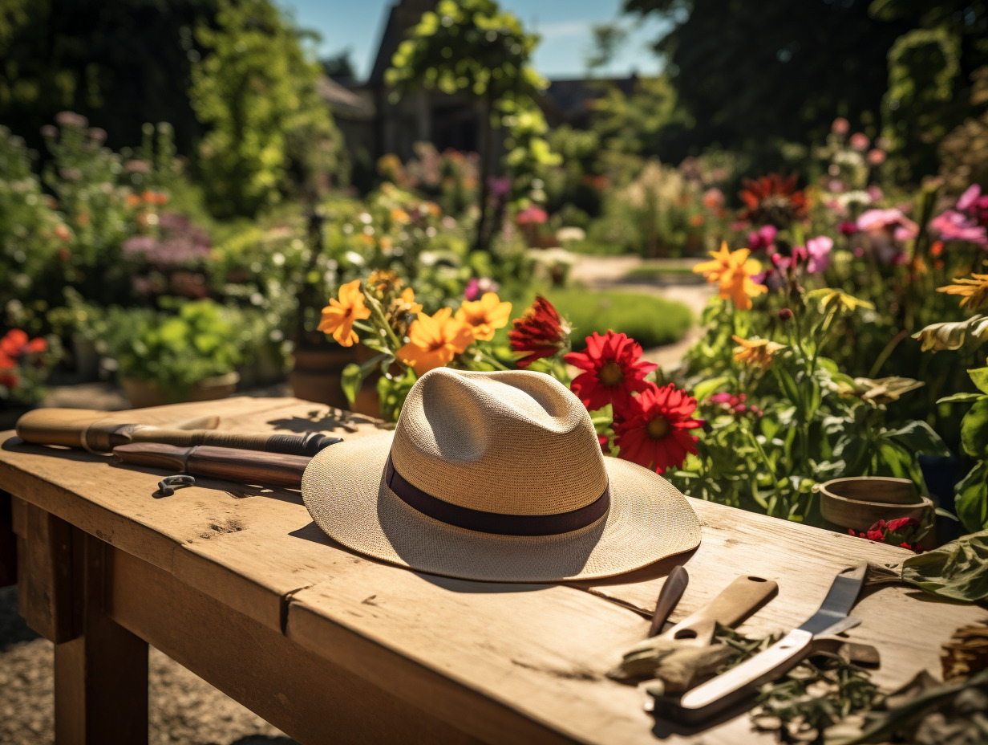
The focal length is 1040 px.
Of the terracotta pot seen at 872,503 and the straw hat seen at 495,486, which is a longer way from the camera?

terracotta pot

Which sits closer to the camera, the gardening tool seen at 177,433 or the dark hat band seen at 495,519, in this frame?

dark hat band

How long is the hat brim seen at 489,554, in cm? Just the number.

32.0

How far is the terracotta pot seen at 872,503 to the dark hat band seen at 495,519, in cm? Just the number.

41.1

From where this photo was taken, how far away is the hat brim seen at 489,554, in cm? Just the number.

81.0

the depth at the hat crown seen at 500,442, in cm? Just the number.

81.6

